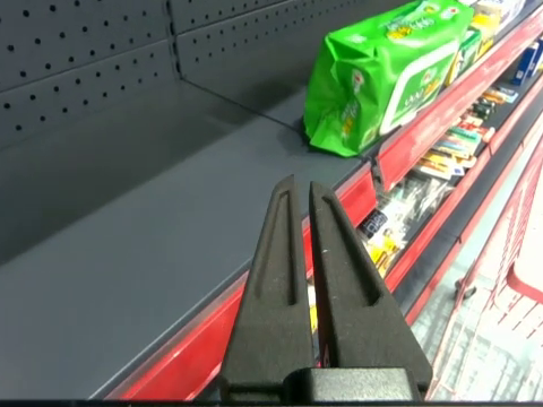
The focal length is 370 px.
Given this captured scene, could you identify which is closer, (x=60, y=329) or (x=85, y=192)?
(x=60, y=329)

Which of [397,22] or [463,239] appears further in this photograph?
[463,239]

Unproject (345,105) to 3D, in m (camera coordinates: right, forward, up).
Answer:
(0.067, 0.340, 0.088)

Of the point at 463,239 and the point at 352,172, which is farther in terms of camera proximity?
the point at 463,239

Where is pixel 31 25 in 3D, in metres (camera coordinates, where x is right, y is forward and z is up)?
(-0.251, 0.396, 0.186)

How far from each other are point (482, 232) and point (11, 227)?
5.185 feet

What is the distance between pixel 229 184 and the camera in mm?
348

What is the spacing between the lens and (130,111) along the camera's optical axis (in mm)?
478

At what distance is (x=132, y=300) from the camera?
10.25 inches

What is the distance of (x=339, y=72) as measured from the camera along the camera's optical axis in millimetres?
316

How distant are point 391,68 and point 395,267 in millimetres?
551

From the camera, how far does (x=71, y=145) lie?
0.43 meters

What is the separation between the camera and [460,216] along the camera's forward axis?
137.9cm

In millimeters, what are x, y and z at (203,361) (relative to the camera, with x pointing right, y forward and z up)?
(-46, 251, -107)

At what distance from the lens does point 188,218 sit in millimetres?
318

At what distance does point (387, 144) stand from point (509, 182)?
1.64m

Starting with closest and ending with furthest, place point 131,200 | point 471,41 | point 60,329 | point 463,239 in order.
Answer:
point 60,329 → point 131,200 → point 471,41 → point 463,239

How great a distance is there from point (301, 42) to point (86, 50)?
34.2 cm

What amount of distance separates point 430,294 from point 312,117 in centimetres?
107.9

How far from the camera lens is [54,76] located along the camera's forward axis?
0.43 m

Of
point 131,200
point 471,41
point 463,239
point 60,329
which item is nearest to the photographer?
point 60,329

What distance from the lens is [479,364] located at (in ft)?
3.66

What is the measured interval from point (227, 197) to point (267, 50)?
1.243 feet
